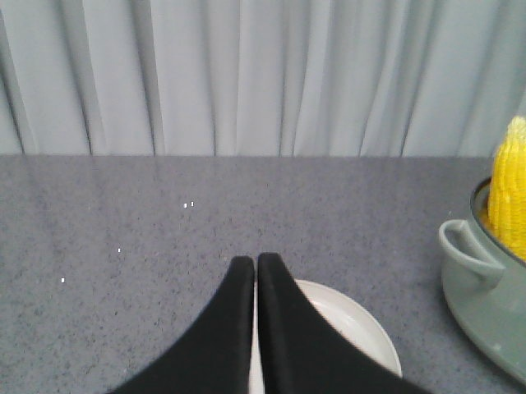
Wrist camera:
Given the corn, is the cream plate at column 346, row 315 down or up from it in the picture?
down
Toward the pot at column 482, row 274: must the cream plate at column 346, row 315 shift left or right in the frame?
right
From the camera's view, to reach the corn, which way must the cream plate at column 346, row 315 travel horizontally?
right
